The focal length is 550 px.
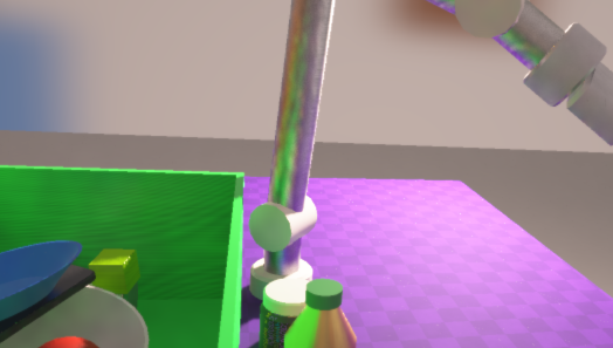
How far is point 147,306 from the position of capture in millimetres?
709

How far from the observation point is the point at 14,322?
0.483 metres

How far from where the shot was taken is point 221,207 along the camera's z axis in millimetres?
698

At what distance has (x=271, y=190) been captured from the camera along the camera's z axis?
0.709 metres

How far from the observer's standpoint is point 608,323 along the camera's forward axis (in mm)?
700

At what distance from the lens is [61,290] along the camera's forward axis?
0.524m

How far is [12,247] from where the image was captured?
691mm

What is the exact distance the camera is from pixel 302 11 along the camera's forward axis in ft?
2.075
